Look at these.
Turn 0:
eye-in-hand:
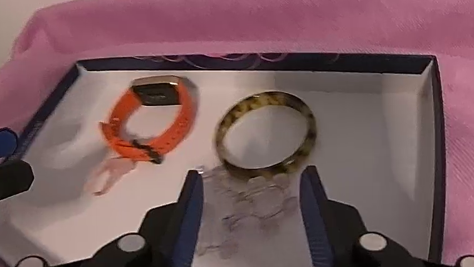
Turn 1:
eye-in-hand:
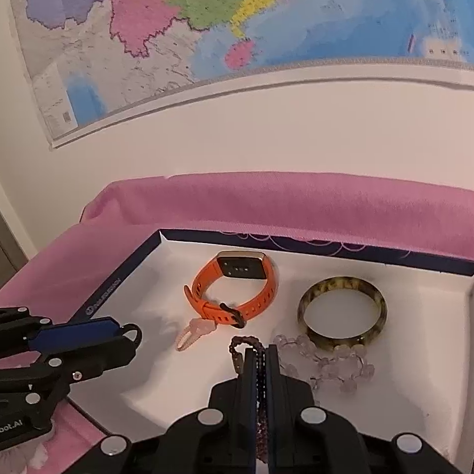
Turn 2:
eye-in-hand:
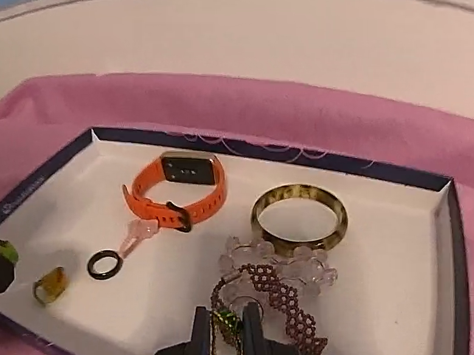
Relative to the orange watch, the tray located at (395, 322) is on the right in the image.
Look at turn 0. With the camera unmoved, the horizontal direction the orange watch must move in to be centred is right.
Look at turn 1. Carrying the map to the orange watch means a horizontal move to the right in the frame.
